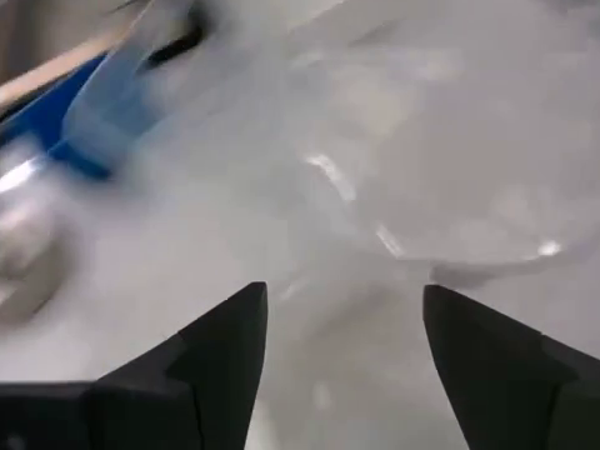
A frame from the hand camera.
Which is closer to where the photo was taken from, the spot at pixel (409, 81) or the spot at pixel (393, 279)?
The spot at pixel (393, 279)
What's the z-distance of the spot at pixel (516, 126) from the camera in cm? No need to be exact. Don't use digits.
Thirty-seven centimetres
Guess how far the spot at pixel (585, 349) is from the lens. Use cm. No need to be exact. Don't use digits.
Twenty-seven centimetres
